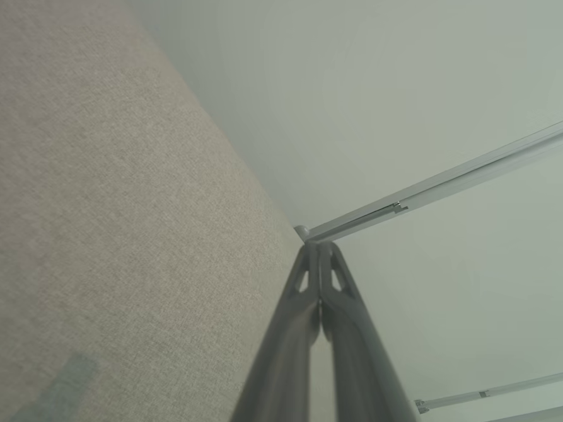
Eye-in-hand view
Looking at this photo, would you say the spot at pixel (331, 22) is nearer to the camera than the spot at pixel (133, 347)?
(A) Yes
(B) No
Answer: (B)
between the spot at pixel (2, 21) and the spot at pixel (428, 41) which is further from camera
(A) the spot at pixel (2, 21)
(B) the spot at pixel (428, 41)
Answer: (B)
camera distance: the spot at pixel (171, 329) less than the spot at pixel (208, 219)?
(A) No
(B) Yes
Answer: (B)
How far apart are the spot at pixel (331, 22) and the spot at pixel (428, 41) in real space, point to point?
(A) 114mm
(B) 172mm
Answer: (B)
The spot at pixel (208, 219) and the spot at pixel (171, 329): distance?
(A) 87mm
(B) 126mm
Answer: (A)
